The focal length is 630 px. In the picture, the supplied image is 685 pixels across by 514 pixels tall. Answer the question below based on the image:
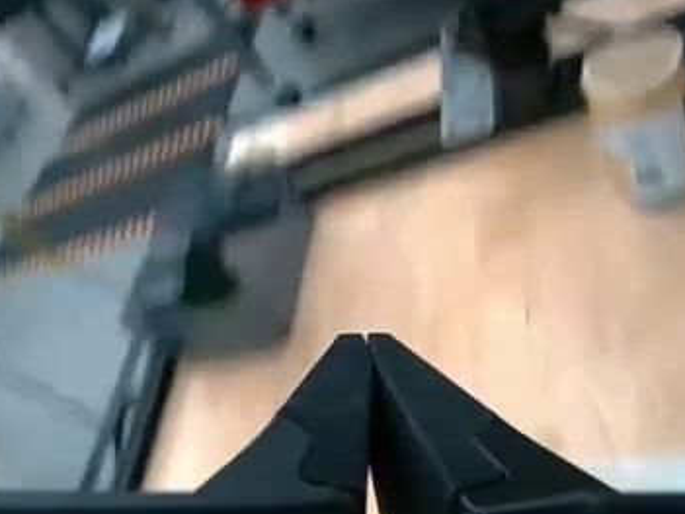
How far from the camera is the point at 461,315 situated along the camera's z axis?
480 millimetres

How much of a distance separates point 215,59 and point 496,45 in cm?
308.5

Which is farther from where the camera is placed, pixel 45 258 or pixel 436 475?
pixel 45 258

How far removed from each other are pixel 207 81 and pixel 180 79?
0.995 feet

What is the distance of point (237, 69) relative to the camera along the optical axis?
10.364ft

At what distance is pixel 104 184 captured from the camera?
3.104 metres

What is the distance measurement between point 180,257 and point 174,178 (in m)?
2.241

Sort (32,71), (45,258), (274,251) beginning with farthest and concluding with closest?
(32,71) > (45,258) > (274,251)

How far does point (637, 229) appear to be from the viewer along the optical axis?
453 millimetres

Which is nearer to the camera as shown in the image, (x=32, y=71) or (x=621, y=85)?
(x=621, y=85)

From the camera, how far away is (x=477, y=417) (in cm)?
7.4

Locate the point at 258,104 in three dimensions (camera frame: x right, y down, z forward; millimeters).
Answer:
(-373, -668, 2766)

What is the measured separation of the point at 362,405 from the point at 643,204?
1.436ft

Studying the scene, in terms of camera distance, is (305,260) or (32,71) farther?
(32,71)

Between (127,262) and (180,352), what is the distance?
2079 mm

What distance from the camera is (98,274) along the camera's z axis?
8.439ft

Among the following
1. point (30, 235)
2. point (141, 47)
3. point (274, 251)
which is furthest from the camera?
point (141, 47)

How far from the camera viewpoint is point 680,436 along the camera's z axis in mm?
356

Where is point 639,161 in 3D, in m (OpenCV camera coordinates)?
(0.193, -0.062, 0.422)

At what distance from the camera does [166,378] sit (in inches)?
23.26

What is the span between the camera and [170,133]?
10.077 ft

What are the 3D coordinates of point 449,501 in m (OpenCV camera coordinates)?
(0.010, 0.024, 0.063)

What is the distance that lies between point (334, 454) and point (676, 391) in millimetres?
367
